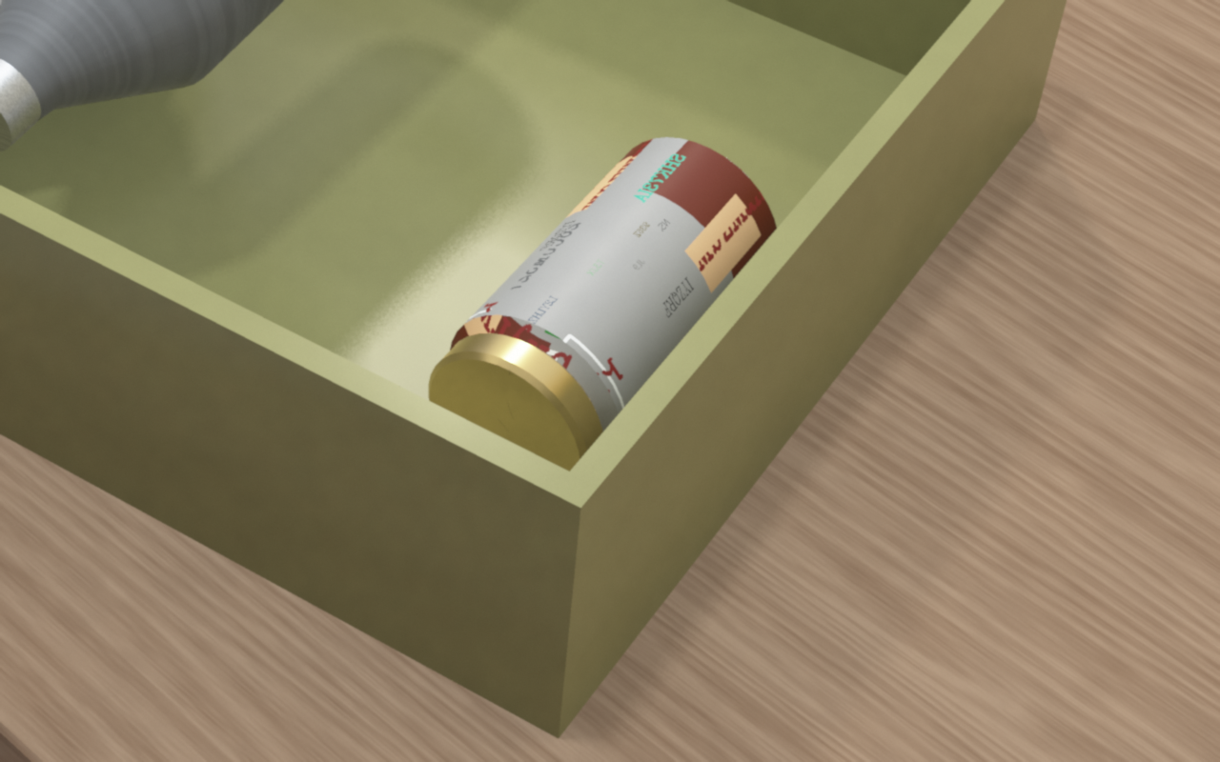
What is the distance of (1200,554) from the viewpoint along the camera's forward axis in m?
0.879

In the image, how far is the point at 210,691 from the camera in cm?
80.4

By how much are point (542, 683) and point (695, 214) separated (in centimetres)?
19.5

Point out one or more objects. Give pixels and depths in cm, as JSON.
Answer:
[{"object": "jar", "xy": [603, 299], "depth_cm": 84.3}]

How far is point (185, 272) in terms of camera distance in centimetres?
93.9

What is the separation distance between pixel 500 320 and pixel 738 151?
216mm

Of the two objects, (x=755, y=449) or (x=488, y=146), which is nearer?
(x=755, y=449)

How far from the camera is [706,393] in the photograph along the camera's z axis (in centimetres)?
78.1

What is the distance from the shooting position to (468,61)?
104.4 cm

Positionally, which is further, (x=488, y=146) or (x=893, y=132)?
(x=488, y=146)

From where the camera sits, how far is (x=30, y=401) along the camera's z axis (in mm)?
851

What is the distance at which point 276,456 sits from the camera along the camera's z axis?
78.7cm

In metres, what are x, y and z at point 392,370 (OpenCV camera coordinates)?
(-0.084, -0.004, 0.910)

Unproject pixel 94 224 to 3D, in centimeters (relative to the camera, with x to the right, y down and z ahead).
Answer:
(-20.8, -6.3, 95.5)

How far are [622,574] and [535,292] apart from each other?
0.380 feet

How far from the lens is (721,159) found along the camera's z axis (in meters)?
0.899

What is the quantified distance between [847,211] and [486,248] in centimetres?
18.2

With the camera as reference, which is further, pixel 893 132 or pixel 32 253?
pixel 893 132
